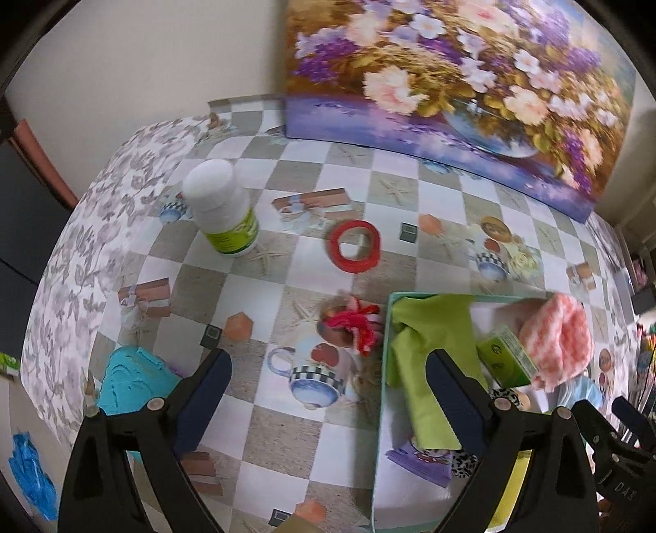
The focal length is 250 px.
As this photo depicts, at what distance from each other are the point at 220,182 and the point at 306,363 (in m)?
0.174

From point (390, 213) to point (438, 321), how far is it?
0.140 metres

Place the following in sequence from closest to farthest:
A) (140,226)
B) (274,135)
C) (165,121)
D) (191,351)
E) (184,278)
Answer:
(191,351) < (184,278) < (140,226) < (274,135) < (165,121)

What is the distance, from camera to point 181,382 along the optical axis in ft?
0.254

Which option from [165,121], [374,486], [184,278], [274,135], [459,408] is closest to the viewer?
[459,408]

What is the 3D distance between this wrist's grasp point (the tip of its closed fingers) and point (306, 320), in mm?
111

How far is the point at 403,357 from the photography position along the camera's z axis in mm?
192

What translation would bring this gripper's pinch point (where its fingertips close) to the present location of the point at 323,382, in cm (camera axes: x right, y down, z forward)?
(-0.3, 5.6, 8.5)

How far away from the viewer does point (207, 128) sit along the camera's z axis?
1.254 ft

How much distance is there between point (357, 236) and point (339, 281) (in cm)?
5.8

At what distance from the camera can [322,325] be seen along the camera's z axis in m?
0.237

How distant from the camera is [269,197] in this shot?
30.0cm

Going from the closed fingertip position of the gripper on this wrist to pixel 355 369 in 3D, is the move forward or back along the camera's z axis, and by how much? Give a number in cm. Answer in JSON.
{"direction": "forward", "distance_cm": 8.9}

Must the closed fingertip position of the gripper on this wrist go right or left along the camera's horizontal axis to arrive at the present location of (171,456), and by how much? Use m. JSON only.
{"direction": "left", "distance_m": 0.041}

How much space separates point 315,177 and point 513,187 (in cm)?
32.2

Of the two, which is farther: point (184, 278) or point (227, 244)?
point (184, 278)

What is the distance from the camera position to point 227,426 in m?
0.198

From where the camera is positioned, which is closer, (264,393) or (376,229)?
(264,393)

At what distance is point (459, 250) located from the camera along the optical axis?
266 millimetres

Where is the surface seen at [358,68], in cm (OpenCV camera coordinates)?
(4.1, -28.4, 24.3)

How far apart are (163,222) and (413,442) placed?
15.39 inches

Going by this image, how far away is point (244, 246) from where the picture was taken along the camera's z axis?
0.819ft

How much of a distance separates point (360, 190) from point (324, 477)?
12.61 inches

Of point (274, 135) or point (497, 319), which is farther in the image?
point (274, 135)

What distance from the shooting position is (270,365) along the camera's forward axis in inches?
8.74

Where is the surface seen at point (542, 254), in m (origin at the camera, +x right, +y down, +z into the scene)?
(0.310, -0.039, 0.261)

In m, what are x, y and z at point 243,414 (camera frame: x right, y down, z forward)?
(-0.078, 0.124, 0.203)
